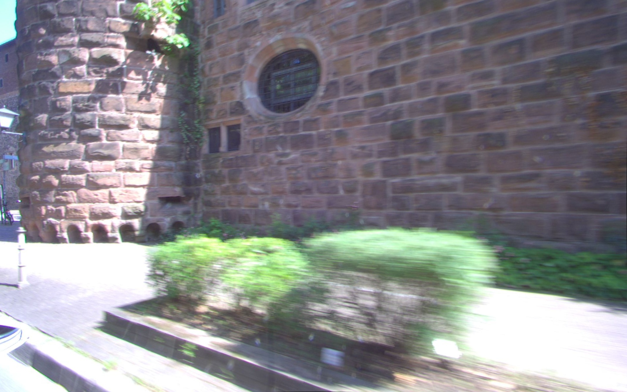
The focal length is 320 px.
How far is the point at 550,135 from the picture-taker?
19.0ft

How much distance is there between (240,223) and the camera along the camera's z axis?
974 cm

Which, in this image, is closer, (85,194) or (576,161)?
(576,161)

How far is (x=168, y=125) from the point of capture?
32.3ft

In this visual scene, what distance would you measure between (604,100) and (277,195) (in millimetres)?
7068

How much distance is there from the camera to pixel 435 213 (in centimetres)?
684

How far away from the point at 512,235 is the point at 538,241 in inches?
16.4

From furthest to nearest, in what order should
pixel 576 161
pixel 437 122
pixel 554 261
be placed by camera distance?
1. pixel 437 122
2. pixel 576 161
3. pixel 554 261

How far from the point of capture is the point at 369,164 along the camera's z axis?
7.54 metres

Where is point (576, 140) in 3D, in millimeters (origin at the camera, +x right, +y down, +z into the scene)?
(4571, -1030, 5578)

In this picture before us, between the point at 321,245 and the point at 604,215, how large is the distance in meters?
5.03

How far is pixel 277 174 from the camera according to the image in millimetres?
8974

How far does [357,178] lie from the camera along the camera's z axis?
25.4 ft

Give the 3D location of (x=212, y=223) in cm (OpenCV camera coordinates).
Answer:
(-281, 58, 886)

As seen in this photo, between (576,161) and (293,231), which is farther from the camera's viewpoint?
(293,231)

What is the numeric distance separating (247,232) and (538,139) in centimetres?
710

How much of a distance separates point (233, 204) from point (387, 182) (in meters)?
4.88

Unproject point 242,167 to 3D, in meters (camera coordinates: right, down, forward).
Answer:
(-2.17, -1.00, 9.69)

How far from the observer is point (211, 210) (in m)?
10.4

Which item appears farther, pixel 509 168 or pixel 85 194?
pixel 85 194

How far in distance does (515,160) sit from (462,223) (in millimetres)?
1480

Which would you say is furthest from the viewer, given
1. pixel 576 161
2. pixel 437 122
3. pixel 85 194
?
pixel 85 194

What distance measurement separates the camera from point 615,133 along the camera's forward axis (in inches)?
208
